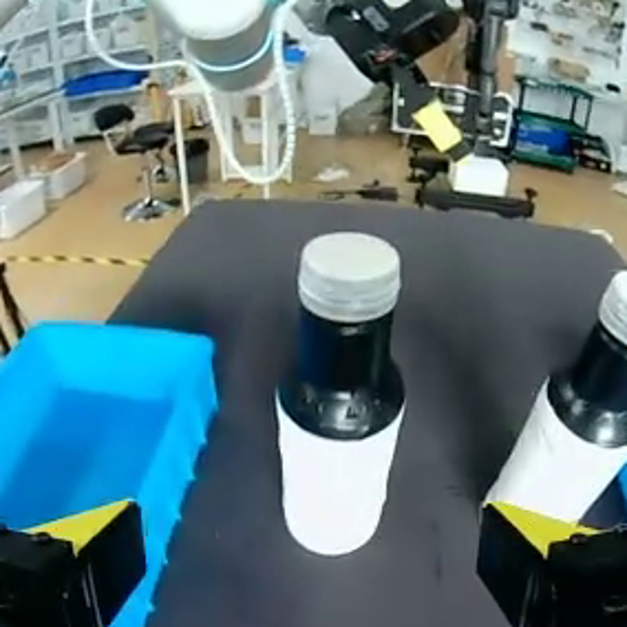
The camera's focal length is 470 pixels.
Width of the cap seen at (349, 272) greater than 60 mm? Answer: No.
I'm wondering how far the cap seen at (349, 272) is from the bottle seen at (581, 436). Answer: 13.9 cm.
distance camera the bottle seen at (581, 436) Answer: 20.2 cm.
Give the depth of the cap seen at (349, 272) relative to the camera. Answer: 16.9 cm.
